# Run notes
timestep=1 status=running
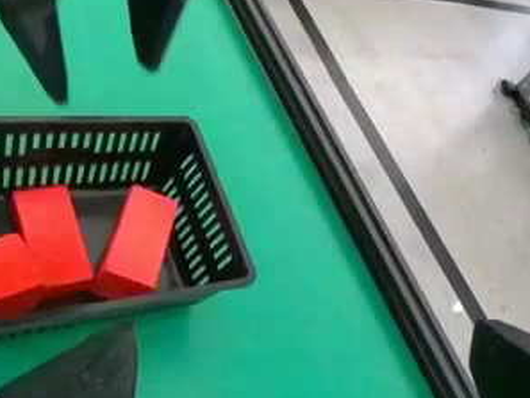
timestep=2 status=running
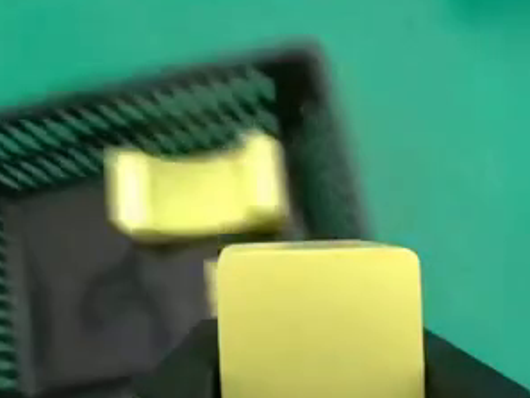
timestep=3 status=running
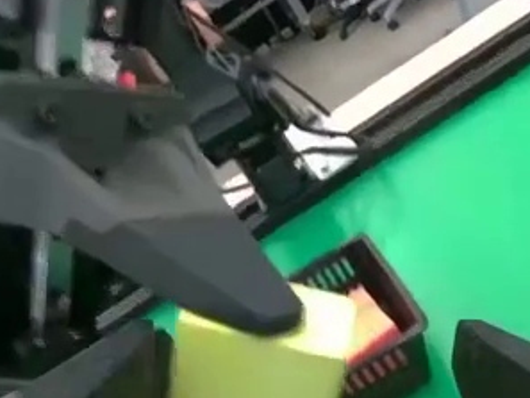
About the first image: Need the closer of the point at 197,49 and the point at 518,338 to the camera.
the point at 518,338
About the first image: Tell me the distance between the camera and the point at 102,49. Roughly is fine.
41 cm
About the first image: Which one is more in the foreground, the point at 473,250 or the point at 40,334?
the point at 40,334
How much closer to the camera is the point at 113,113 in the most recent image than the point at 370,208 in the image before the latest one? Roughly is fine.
11 cm
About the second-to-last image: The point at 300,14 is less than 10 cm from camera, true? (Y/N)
N
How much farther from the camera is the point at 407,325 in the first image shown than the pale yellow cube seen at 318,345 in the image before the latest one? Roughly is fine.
30 cm
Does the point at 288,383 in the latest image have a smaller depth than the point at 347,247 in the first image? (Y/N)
Y
